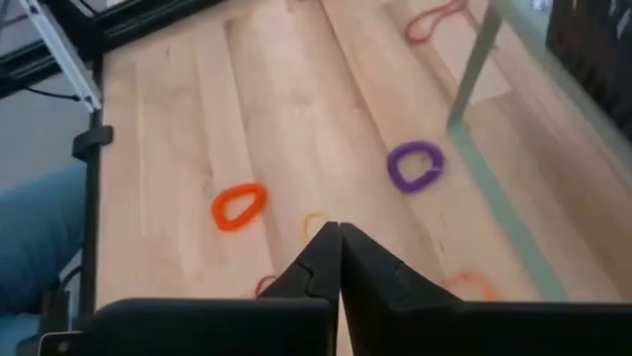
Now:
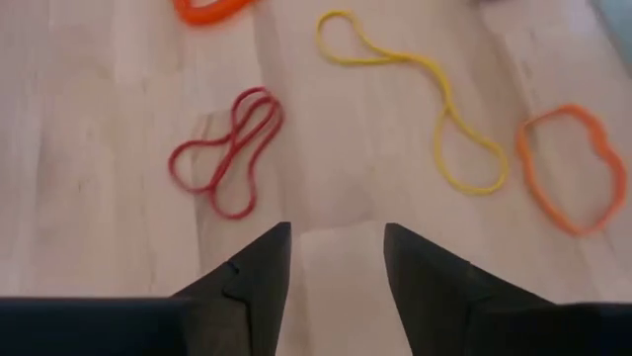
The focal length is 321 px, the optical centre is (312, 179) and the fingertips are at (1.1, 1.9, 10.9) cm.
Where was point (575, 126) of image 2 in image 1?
[474, 286]
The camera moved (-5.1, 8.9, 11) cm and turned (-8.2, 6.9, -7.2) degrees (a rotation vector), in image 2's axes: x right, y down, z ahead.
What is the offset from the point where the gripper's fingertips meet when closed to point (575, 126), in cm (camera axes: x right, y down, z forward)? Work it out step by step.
Match in image 1: (474, 286)
Lens distortion: small
Without the rotation = (474, 286) rotated by (8.2, -6.9, 7.2) degrees = (413, 248)
Disparity in x = 413 - 575 = -162 px
Pixels from centre = 413 - 312 = 101 px
Depth = (focal length * move right - pixels from centre * move ahead) / disparity = (321 * (-5.1) - 101 * 11) / (-162) = (-1637.1 - 1111) / (-162) = -2748.1 / (-162) = 17.0 cm
Right of the camera ~ 14.1 cm
Down from the camera ~ -2.9 cm
Offset = (right, down, depth) - fingertips = (14.1, -2.9, 17.0) - (1.1, 1.9, 10.9) = (13.0, -4.8, 6.1) cm
Is that point where the fingertips would close? no
